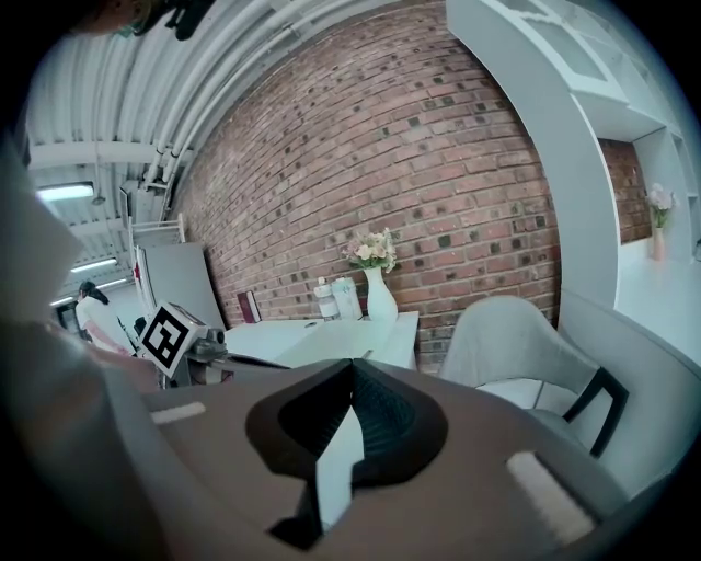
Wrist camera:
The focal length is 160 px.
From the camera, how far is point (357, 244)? 19.8 inches
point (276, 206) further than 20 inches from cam yes
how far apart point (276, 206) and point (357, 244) 22.3 inches
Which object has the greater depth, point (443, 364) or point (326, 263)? point (326, 263)
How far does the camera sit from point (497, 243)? 17.8 inches
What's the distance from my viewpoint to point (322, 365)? 3.7 inches
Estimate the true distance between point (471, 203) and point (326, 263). 24.2 inches
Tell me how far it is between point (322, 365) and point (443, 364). 18.0 inches
